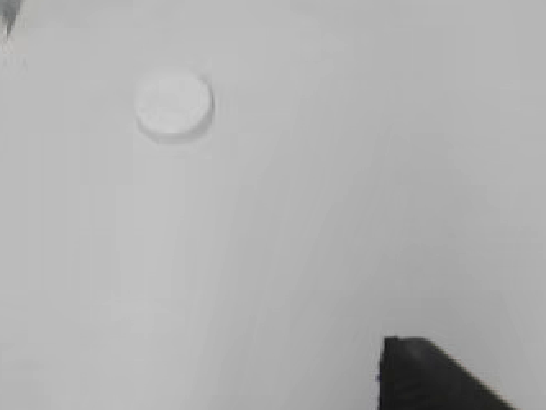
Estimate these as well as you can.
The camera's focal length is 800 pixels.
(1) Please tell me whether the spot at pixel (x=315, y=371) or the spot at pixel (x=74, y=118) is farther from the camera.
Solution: spot at pixel (x=74, y=118)
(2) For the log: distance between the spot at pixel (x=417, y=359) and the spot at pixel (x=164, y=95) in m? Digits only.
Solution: 0.325
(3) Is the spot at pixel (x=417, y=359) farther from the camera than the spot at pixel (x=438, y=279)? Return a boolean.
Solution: False
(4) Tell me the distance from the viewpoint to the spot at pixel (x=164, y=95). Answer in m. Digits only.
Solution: 0.416
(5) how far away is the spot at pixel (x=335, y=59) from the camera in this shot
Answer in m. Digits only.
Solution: 0.431
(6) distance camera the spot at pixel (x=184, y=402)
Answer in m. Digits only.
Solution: 0.345
